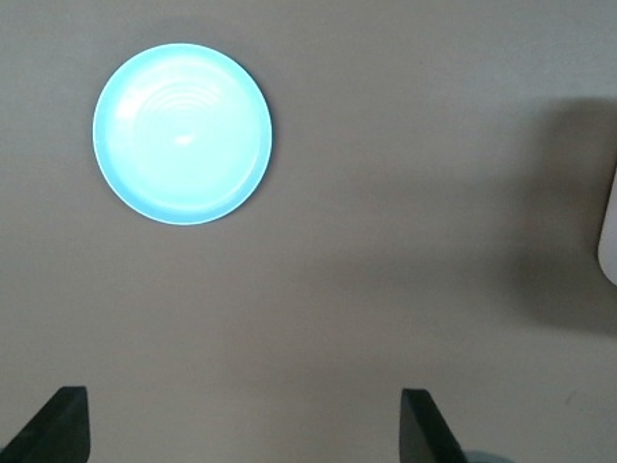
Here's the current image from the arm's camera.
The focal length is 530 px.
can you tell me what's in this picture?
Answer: a light blue round plate sits on a plain grey surface, with two dark gripper fingers at the bottom and the edge of a pale object on the right.
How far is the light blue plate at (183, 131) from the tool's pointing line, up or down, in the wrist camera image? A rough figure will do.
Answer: up by 119 mm
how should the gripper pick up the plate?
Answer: pinch it gently by the rim and keep it level as you lift.
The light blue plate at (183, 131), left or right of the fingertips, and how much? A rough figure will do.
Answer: left by 89 mm
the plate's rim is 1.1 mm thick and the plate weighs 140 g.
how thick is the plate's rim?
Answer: the rim is 1.1 mm thick.
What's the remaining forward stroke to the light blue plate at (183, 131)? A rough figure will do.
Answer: 406 mm
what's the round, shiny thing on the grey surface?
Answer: it looks like a light blue plate or shallow dish.
